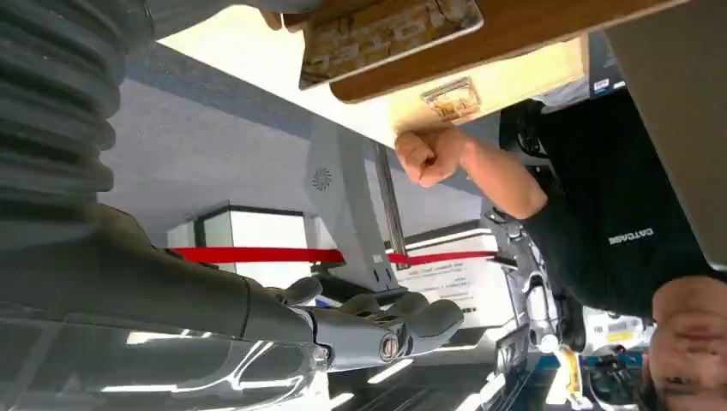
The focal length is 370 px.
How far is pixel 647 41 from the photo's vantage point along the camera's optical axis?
26.8 cm

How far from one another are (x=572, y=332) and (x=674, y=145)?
6.332 ft

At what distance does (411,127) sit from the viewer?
54.7 cm

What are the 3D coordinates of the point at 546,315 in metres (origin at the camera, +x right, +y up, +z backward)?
(0.894, -0.527, -1.808)

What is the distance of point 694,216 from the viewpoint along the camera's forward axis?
0.676 feet

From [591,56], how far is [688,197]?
26.6 centimetres

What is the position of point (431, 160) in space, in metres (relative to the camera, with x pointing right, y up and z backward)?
(0.098, 0.069, -0.539)

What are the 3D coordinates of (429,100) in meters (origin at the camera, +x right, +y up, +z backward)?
(0.082, 0.137, -0.470)

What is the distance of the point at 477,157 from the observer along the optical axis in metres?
0.596

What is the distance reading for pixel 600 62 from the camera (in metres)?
0.427

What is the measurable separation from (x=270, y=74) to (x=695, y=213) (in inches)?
13.60

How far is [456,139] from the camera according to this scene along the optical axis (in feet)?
1.809

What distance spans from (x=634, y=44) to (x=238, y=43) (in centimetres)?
31.2

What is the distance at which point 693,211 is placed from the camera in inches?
8.18

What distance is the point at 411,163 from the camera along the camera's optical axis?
529 mm

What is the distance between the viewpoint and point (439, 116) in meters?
0.516
